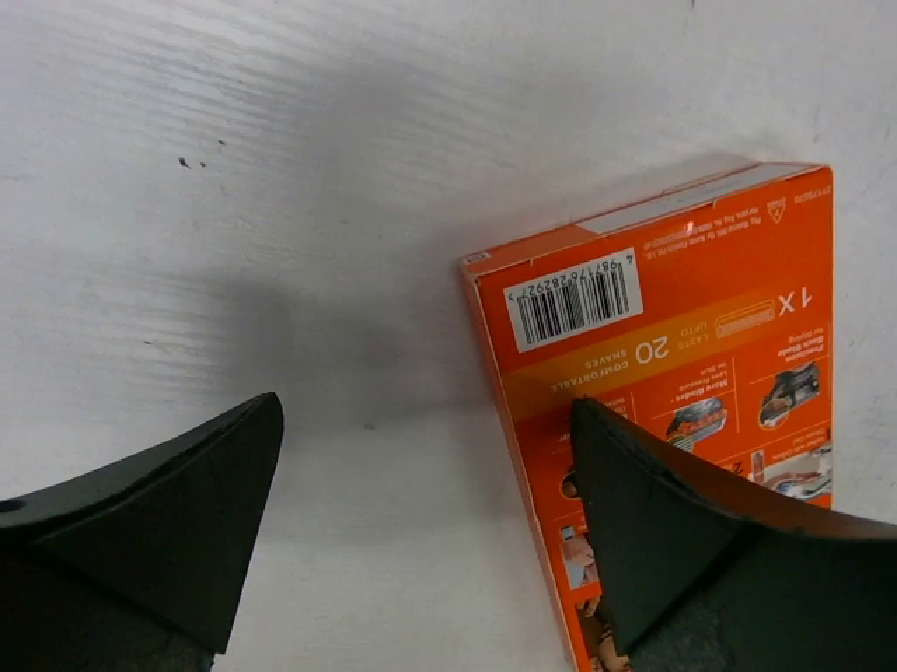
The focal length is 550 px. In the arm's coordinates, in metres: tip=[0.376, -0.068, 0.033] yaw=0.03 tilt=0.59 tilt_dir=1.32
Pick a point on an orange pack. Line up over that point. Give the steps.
Orange pack: at (677, 307)
Going straight down, the gripper lands at: (418, 378)
Gap right in the image ≈ 0.068 m
Gap up in the image ≈ 0.026 m
Image right, in the arm's axes = (cos(yaw), sin(yaw)) = (cos(0.03), sin(0.03)) = (1.000, 0.030)
Image up, in the arm's axes = (-sin(yaw), cos(yaw)) = (-0.030, 1.000)
Move = gap right · image right + gap up · image up = 0.068 · (1.000, 0.030) + 0.026 · (-0.030, 1.000) = (0.067, 0.028) m
Target = tip + move = (0.376, -0.068) + (0.067, 0.028) = (0.443, -0.040) m
Length of the move = √(0.067² + 0.028²) = 0.073 m
Lined up before the move (within 0.02 m)? 0.073 ≥ 0.02, so no
